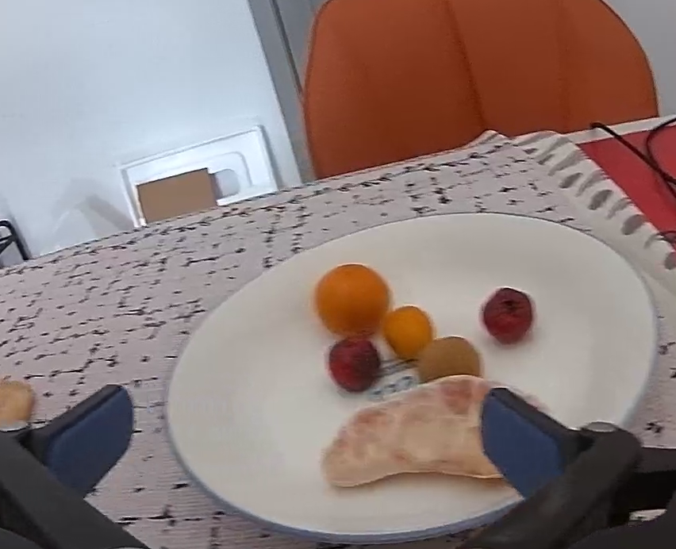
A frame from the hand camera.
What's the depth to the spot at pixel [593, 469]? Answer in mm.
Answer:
roughly 77 millimeters
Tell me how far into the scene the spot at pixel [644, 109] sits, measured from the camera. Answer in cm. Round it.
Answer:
roughly 68 centimeters
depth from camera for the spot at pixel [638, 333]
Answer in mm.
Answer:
roughly 203 millimeters
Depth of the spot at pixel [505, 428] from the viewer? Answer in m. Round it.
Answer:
roughly 0.11 meters
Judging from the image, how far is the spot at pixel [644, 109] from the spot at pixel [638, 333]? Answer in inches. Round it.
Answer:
roughly 24 inches
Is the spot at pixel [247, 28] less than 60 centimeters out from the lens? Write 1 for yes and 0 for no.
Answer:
0
